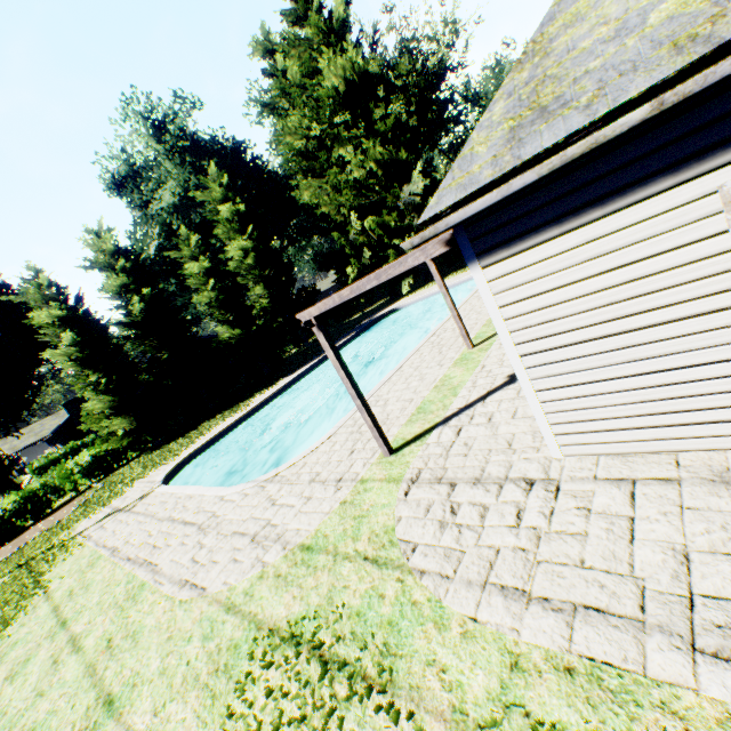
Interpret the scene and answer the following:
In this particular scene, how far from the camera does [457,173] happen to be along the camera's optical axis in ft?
12.9

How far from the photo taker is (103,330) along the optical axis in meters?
21.2

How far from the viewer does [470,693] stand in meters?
2.91

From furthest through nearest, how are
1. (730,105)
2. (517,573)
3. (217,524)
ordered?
(217,524)
(517,573)
(730,105)

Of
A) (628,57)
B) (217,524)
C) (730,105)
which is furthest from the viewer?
(217,524)

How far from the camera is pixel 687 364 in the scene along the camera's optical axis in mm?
3564

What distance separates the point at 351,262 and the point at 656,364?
31.4 meters

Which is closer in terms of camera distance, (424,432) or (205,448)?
(424,432)

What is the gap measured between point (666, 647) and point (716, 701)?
348 mm

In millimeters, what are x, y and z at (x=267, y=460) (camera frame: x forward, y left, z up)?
(19094, 5102, -4982)

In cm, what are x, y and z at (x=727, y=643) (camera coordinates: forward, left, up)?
(245, -242, -186)

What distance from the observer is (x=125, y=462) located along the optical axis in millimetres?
24172

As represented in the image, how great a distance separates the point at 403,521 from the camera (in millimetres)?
5172

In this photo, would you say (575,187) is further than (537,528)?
No

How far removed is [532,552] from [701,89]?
13.2ft

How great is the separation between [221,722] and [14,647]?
7.39 m

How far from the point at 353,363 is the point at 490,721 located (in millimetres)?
22685

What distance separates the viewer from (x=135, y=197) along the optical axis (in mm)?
36875

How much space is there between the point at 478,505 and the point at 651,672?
2.31 m

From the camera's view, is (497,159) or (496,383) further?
(496,383)

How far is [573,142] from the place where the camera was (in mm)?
3092

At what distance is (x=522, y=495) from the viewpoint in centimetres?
453

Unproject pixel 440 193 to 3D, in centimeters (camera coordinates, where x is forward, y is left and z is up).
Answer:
(400, -82, 188)
